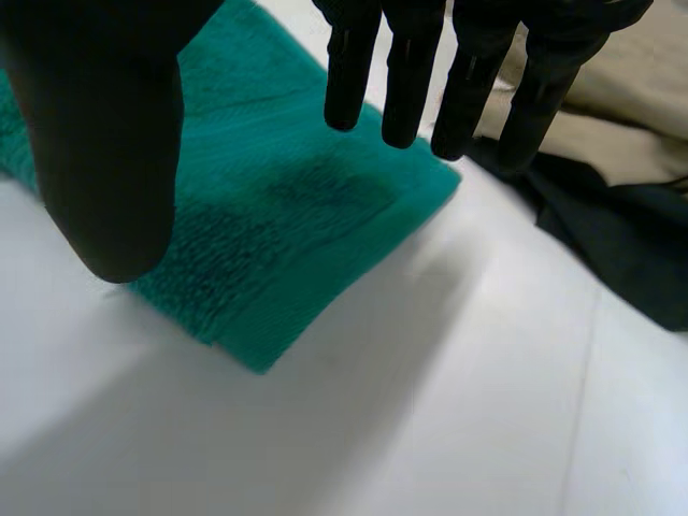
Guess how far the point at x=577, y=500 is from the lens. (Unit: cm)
14.6 cm.
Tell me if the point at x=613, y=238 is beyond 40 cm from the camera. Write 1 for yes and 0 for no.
0
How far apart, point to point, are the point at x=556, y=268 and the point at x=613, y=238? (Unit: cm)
4.2 cm.
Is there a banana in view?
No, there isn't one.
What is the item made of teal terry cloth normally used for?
It is normally used for drying or wiping things.
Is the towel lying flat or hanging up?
The towel is lying flat on the white surface.
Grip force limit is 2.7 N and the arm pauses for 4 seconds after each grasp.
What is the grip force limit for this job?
2.7 N
